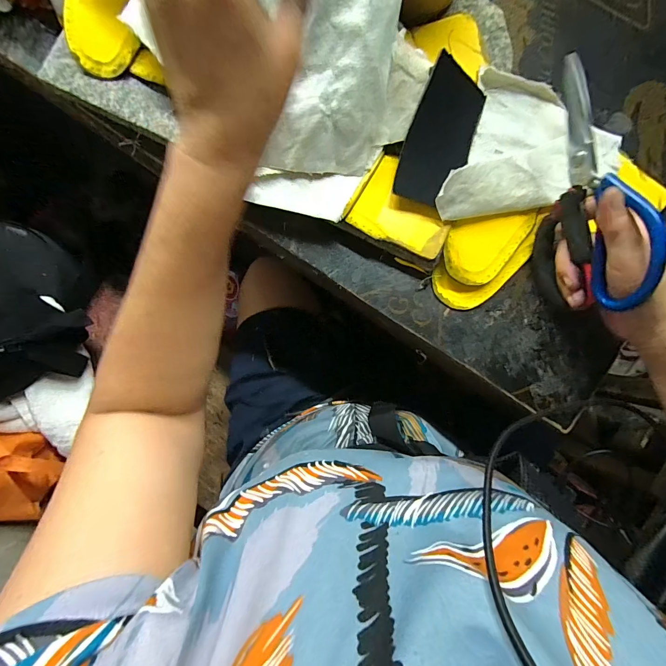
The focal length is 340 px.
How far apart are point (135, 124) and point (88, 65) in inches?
2.58

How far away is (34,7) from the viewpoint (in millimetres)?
335

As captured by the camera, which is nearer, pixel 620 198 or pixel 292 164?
pixel 620 198

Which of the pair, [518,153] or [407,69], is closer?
[407,69]

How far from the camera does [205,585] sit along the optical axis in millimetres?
167

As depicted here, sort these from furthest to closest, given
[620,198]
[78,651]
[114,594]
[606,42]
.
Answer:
[606,42] > [620,198] > [114,594] > [78,651]

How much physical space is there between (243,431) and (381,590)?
1.072 ft

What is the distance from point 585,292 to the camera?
0.285 m

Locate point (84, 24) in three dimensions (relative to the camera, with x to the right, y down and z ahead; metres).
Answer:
(-0.217, -0.269, 0.301)

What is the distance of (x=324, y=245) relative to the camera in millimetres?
336

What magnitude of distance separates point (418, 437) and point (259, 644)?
0.900ft

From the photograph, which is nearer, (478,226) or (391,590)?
(391,590)

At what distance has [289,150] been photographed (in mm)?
291

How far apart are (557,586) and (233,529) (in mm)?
194

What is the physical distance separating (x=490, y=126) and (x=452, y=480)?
31.2 cm

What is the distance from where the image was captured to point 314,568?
17.8cm

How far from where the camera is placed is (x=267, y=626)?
0.503ft

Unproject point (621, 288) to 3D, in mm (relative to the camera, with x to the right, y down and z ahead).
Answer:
(215, -33, 255)

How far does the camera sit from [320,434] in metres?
0.391

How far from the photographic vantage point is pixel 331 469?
249 millimetres

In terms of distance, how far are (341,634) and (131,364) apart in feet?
0.659

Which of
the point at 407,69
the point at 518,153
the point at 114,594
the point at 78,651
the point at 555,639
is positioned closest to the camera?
the point at 78,651

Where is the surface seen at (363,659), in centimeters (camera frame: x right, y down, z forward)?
(1.3, 13.8, 14.5)
